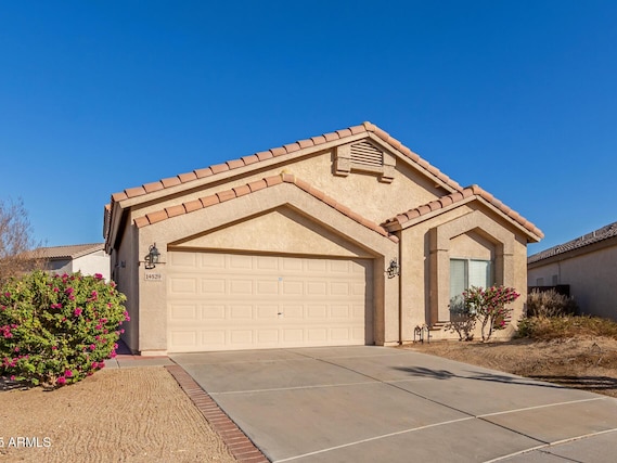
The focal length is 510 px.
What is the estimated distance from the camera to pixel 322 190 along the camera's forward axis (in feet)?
47.8

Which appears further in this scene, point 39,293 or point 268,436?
point 39,293

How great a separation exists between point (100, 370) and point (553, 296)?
14.4 m

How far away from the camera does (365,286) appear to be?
45.4 feet

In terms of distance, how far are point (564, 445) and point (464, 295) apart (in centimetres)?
910

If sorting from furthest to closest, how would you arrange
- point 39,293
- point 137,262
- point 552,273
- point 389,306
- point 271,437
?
point 552,273, point 389,306, point 137,262, point 39,293, point 271,437

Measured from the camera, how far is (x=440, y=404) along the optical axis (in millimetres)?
7210

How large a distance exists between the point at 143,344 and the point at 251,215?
3.74 meters

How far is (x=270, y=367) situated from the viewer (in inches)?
389

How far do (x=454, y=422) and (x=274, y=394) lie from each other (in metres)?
2.67

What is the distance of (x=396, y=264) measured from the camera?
13.6 metres

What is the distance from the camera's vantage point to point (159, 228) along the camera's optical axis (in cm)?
1118

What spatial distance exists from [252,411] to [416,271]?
8319 mm

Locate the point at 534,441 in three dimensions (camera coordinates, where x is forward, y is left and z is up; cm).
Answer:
(569, -254, -237)

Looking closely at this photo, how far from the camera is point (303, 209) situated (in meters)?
12.8

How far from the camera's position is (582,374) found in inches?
367

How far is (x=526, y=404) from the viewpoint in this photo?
7323 mm

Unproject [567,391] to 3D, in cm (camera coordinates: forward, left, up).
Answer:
(827, -424, -263)

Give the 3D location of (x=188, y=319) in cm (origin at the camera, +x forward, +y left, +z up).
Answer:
(1175, 275, -201)

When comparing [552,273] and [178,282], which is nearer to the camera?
[178,282]

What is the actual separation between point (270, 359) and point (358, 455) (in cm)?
582

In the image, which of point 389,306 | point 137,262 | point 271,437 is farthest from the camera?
point 389,306

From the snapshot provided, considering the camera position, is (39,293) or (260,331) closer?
(39,293)
